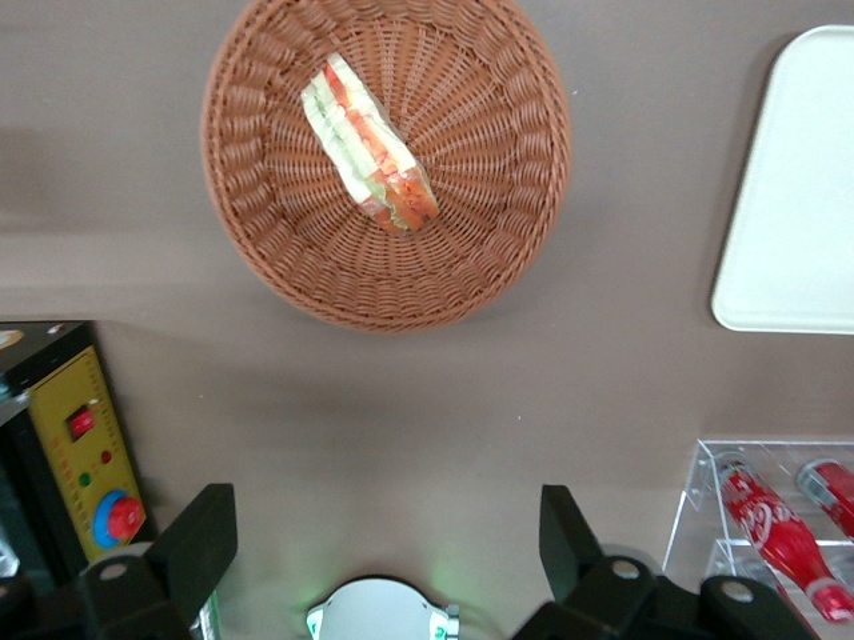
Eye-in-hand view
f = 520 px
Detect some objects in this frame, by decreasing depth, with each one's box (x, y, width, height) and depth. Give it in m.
clear acrylic bin: [663, 440, 191, 200]; 0.633 m
white tray: [711, 25, 143, 308]; 0.492 m
yellow black control box: [0, 323, 155, 262]; 0.480 m
red soda bottle: [717, 453, 137, 170]; 0.476 m
brown wicker basket: [201, 0, 370, 333]; 0.429 m
wrapped sandwich: [302, 53, 136, 182]; 0.354 m

